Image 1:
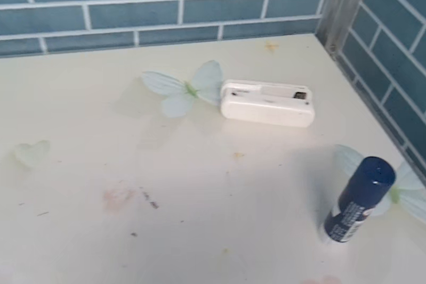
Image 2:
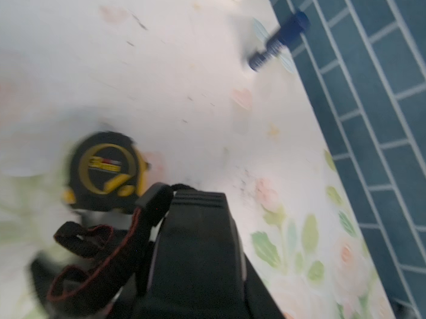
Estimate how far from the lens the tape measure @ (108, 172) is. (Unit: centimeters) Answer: 16.5
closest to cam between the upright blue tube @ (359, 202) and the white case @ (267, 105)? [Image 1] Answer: upright blue tube
